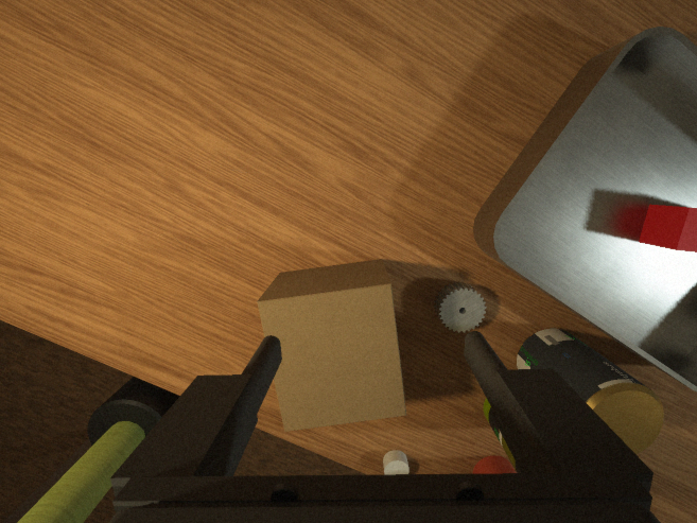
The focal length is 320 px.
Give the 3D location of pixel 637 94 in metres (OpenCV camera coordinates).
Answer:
(0.280, -0.161, 0.299)

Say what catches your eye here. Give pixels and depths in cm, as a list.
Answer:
- box (334,345): 27.3 cm
- bin (608,194): 32.2 cm
- can (597,385): 26.5 cm
- cap (396,463): 38.8 cm
- block (691,229): 28.9 cm
- gear (459,307): 33.4 cm

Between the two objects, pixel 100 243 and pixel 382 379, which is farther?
pixel 100 243

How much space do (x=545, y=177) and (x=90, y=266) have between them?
1.573ft

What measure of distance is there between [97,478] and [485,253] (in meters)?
0.430

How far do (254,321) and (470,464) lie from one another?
0.321m

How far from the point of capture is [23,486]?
4.534 ft

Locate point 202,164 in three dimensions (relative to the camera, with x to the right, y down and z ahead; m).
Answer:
(-0.144, -0.096, 0.324)

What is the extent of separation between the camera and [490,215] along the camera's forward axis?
0.985ft

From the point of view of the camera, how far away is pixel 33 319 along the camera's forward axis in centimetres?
36.5

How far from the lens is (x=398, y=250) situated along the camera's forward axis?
342mm

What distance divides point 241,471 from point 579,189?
154.5cm

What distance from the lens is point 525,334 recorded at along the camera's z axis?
36.4cm

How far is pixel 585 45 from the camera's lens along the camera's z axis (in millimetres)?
292

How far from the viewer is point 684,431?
0.393 m

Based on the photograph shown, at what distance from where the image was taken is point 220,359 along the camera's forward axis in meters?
0.375

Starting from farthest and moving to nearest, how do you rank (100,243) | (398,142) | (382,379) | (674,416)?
(674,416)
(100,243)
(398,142)
(382,379)

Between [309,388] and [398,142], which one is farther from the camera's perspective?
[398,142]
